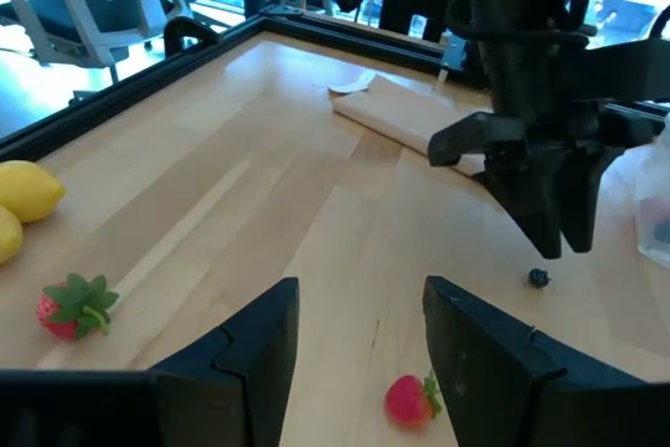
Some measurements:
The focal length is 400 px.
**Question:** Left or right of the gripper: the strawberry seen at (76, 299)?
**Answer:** Left

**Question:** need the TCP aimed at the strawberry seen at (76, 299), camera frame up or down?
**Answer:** Down

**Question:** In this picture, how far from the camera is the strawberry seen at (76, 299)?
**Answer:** 22.1 cm

